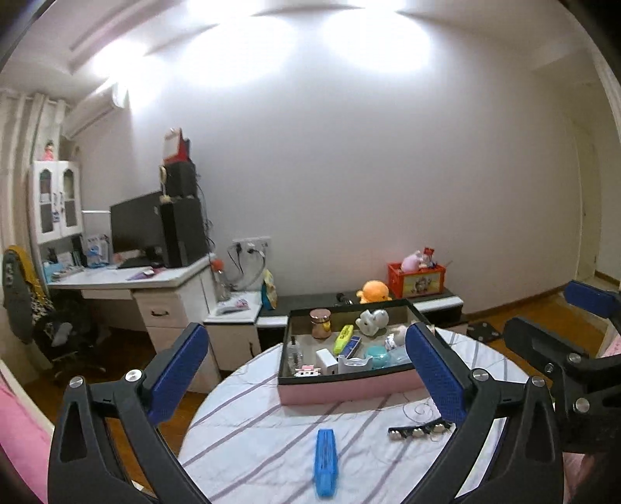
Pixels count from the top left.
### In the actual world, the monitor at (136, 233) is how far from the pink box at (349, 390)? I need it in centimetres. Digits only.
157.4

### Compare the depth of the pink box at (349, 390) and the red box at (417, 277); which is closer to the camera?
pink box

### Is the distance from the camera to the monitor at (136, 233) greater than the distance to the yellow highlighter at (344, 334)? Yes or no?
yes

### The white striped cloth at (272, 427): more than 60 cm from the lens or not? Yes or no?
no

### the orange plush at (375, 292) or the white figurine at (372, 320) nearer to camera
white figurine

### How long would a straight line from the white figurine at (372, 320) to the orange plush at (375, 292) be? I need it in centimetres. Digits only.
77.6

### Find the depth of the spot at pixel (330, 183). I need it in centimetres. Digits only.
136.3

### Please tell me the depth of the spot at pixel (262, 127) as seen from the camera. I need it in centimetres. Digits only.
129.5

